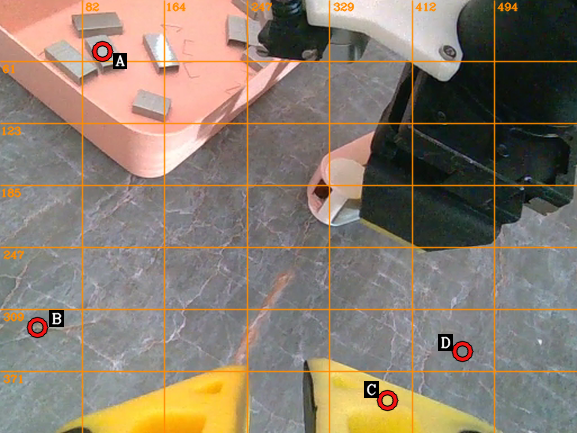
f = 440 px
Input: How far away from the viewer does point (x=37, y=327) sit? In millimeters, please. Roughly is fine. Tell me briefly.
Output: Looks like 171 mm.
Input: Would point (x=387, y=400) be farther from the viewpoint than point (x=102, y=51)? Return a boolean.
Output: False
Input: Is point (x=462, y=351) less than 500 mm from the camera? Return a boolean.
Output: True
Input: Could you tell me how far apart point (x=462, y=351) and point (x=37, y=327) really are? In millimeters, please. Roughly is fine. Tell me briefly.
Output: Roughly 202 mm.
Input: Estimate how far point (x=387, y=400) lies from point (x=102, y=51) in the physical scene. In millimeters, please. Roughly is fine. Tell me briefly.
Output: Close to 239 mm.
